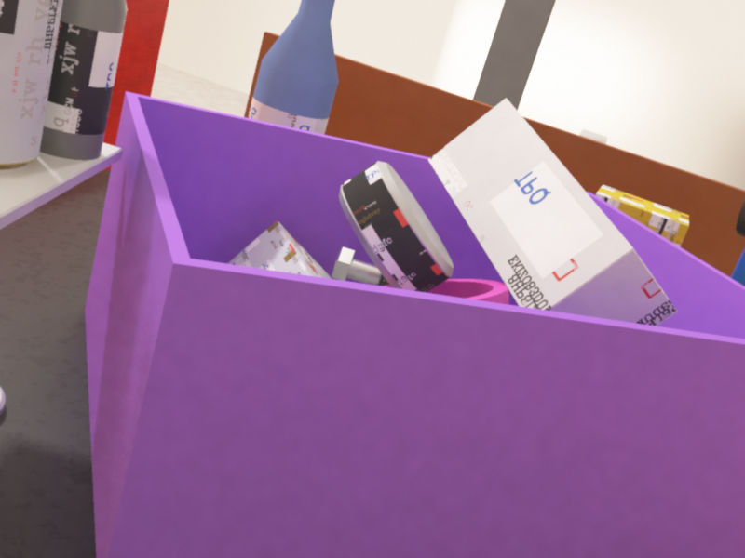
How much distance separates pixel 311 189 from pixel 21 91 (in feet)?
0.884

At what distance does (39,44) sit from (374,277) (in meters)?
0.303

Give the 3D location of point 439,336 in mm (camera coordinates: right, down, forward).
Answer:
(30, 26, 382)

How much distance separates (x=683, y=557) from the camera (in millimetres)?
508

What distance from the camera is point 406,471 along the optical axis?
41.0 cm

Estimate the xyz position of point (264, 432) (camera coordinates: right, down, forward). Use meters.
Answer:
(-0.048, 0.068, 0.374)

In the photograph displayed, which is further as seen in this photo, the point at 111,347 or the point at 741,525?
the point at 741,525

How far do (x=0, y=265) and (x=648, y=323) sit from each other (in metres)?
0.489

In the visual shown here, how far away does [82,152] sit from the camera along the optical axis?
476 millimetres

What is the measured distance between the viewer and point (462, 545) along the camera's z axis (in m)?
0.444

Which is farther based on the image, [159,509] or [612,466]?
[612,466]

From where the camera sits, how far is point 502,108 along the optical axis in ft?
1.978

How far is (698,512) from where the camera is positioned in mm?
495

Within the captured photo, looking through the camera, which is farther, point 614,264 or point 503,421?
point 614,264

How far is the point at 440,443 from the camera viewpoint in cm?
40.9

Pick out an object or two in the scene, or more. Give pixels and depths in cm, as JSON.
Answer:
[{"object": "box", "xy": [544, 225], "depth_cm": 52.0}]

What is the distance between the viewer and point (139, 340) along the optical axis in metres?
0.379

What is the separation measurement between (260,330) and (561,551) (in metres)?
0.233
